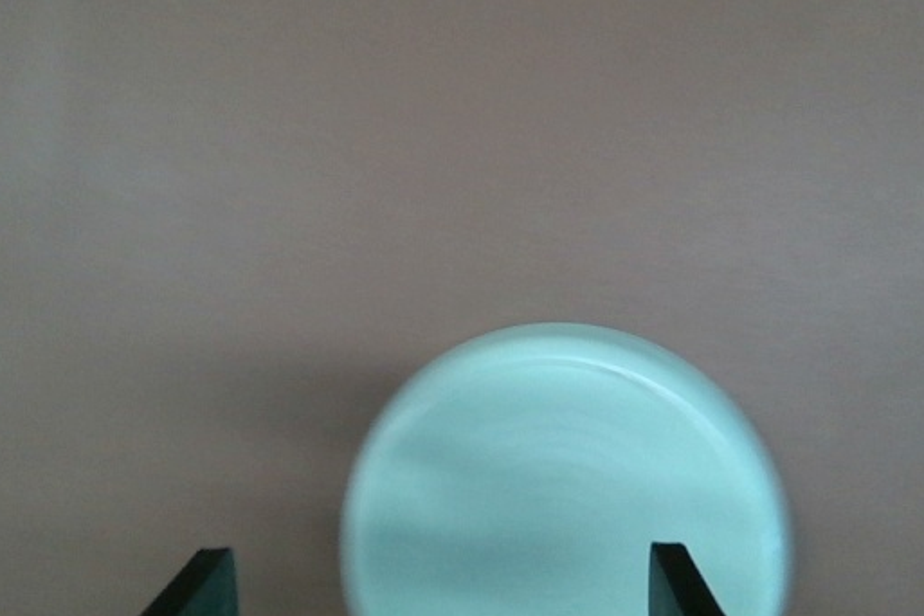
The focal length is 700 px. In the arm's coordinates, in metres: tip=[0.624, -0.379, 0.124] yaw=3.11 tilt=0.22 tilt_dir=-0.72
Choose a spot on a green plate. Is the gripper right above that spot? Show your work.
Green plate: pixel (566, 514)
Spot straight below the gripper: (517, 463)
Gap right in the image ≈ 0.020 m
Gap up in the image ≈ -0.020 m
Image right, in the arm's axes = (cos(yaw), sin(yaw)) = (cos(3.11), sin(3.11)) = (-1.000, 0.032)
Image up, in the arm's axes = (-sin(yaw), cos(yaw)) = (-0.032, -1.000)
Move = gap right × image right + gap up × image up = 0.020 × (-1.000, 0.032) + (-0.020) × (-0.032, -1.000) = (-0.019, 0.021) m
Goal = tip + move = (0.624, -0.379) + (-0.019, 0.021) = (0.605, -0.358) m
Distance to move = √((-0.019)² + 0.021²) = 0.028 m
Lined up (within 0.02 m)? 0.028 ≥ 0.02, so no
